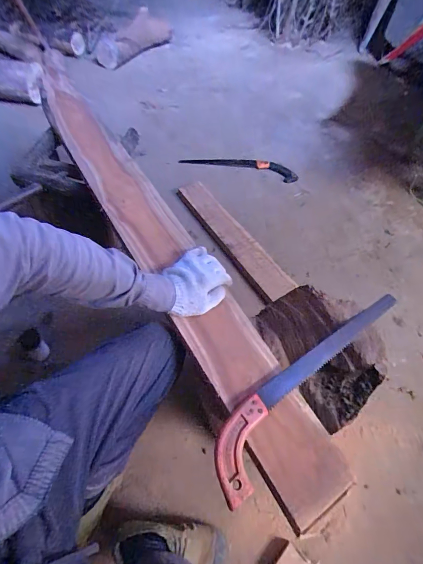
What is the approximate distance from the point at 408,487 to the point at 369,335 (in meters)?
0.511

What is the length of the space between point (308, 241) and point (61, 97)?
1000mm

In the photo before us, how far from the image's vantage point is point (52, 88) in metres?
1.089

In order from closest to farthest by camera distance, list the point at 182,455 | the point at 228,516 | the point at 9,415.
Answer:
1. the point at 9,415
2. the point at 228,516
3. the point at 182,455

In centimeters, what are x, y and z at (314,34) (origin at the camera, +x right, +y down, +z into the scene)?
(66.9, -160.1, 210.8)

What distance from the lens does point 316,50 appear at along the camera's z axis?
2.215m

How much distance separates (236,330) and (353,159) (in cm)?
124.2

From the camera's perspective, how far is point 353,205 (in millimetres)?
1385

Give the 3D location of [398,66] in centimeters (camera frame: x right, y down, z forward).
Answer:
(81.6, -94.2, 142.4)

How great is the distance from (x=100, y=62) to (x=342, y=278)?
6.522 feet

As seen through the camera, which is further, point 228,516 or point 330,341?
point 228,516

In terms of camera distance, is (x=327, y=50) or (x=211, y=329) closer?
(x=211, y=329)

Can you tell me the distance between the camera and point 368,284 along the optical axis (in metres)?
1.190

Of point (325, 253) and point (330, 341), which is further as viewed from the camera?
point (325, 253)

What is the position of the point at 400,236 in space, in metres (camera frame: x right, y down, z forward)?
(0.742, -0.180, 1.280)

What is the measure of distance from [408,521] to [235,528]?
16.76 inches

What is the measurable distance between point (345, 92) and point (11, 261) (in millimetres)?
2674

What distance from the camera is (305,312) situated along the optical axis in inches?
27.00

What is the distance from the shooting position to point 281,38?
2178 millimetres

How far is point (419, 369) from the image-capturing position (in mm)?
1007

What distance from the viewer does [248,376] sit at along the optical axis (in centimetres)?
55.3

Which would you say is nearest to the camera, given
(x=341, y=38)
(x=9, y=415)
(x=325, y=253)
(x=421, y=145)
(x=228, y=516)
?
(x=9, y=415)

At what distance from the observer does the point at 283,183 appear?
4.631 feet
